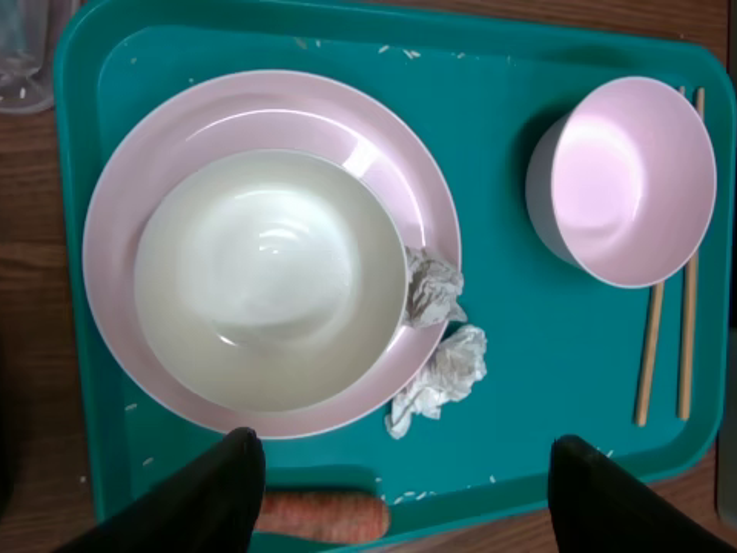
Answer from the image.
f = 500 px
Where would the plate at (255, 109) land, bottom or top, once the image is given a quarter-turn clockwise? top
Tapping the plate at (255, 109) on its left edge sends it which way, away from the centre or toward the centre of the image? toward the centre
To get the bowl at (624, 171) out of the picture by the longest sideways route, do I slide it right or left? left
